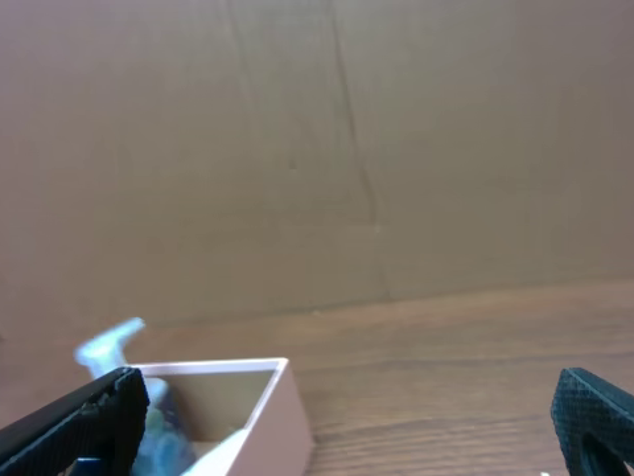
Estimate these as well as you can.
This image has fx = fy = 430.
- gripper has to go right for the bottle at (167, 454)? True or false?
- false
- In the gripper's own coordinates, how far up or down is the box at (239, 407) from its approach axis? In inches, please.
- down by 10.3 in
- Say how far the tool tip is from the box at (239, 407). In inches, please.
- 14.7 in
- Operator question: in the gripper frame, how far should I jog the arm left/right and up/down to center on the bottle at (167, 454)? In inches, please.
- left by 6.4 in, then down by 10.7 in
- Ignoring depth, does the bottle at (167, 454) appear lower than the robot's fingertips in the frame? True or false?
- true
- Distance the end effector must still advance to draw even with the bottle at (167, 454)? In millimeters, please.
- 198 mm
